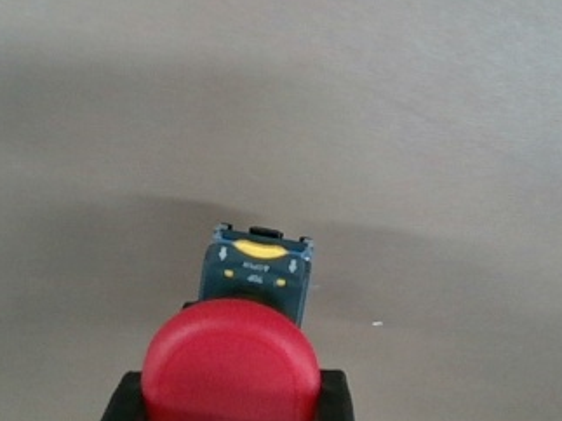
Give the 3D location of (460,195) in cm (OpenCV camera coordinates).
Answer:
(6.7, -0.6, 25.3)

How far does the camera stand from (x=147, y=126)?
9.83 inches

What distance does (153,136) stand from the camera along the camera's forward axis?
0.822 ft

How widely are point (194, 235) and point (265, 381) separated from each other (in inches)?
4.89

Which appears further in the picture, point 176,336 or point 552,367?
point 552,367

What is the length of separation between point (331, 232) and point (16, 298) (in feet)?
0.413

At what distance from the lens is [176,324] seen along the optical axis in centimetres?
14.2

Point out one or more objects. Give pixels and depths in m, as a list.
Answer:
- red button (232, 388): 0.141 m

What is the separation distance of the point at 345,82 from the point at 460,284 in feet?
0.291

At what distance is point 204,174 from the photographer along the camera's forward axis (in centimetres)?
25.3

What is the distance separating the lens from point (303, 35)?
241 mm

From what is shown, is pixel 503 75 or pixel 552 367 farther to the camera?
pixel 552 367

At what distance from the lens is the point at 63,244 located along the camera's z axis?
0.261 metres

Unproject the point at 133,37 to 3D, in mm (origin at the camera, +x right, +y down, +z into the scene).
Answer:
(-54, -64, 242)

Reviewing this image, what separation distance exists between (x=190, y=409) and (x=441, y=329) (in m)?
0.146

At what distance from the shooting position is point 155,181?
10.02 inches

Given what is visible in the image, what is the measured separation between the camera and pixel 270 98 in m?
0.246

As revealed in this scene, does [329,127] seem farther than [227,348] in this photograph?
Yes
